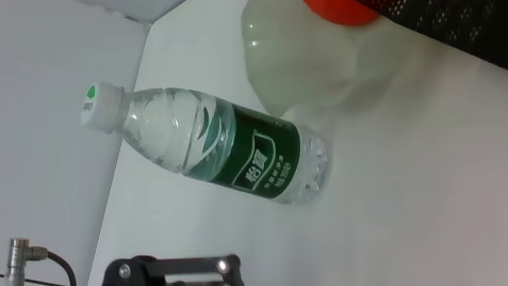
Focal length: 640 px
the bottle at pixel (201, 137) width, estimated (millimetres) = 56
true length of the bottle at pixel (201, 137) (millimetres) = 179
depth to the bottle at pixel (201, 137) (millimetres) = 429
